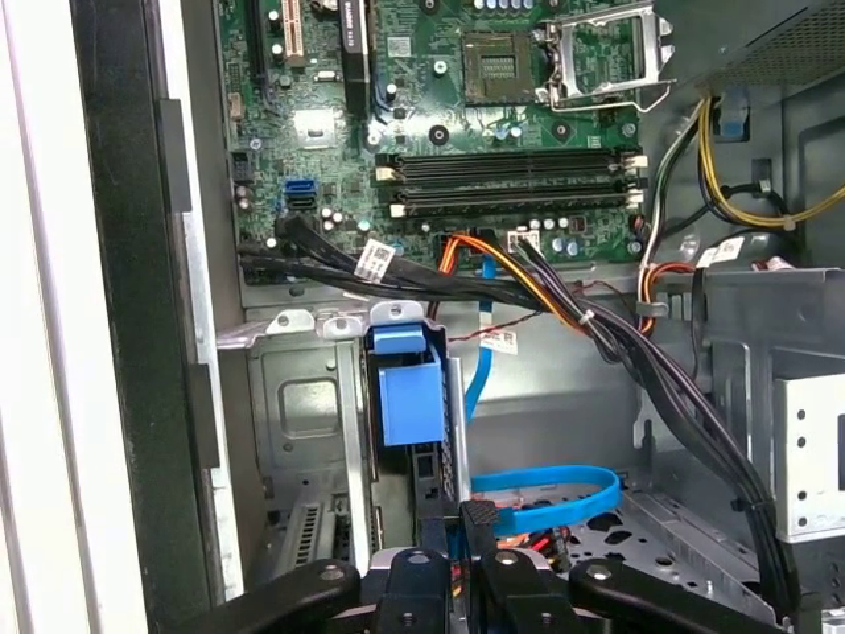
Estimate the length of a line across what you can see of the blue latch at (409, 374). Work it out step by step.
Physical span ≈ 4.0 cm
Opposite edges: (405, 324), (416, 442)
Apparent span = √((416 − 405)² + (442 − 324)²) = 119 px
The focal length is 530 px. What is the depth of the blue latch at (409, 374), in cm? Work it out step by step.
Distance = focal length × physical span ÷ apparent span = 530 × 4.0 ÷ 119 = 17.8 cm
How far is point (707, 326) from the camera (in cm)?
27.2
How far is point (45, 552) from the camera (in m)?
0.142
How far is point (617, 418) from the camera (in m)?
0.351
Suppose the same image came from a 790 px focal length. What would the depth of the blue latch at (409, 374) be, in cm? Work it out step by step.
Distance = focal length × physical span ÷ apparent span = 790 × 4.0 ÷ 119 = 26.6 cm
